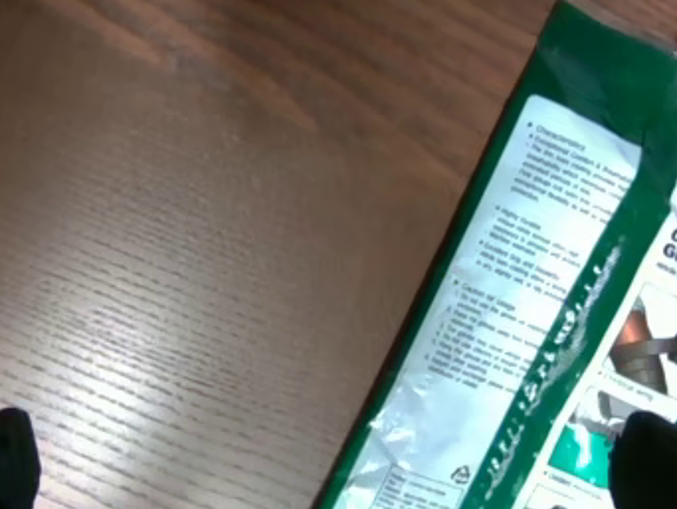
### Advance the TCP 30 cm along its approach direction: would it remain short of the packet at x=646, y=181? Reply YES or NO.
NO.

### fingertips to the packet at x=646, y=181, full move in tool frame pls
In the gripper's own frame, the offset from the fingertips to the packet at x=646, y=181 is 13.0 cm right, 2.6 cm down and 16.5 cm forward.

